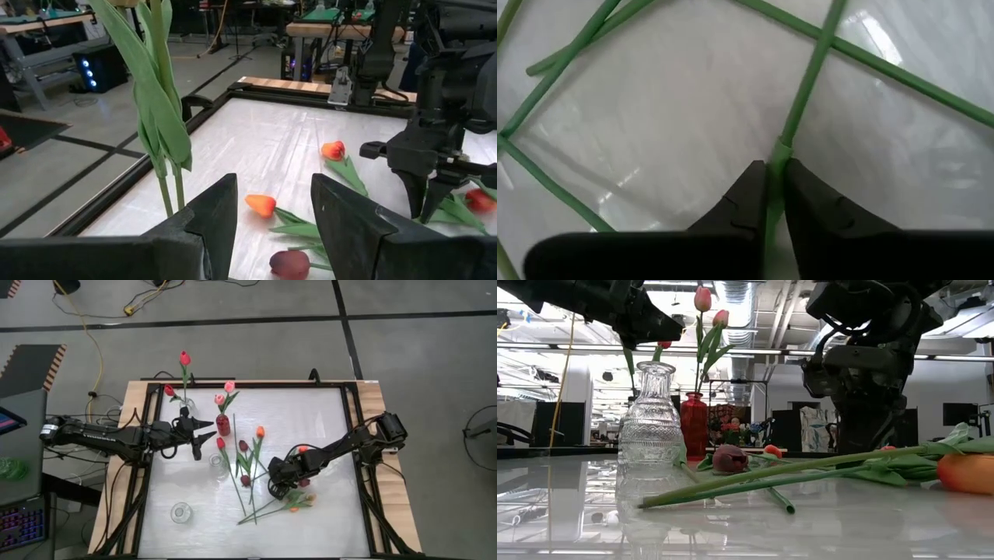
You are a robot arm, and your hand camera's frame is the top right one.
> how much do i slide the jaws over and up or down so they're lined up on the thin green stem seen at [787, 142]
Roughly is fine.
Right: 0 cm, then up: 1 cm.
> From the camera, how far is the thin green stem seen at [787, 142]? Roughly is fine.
11 cm.
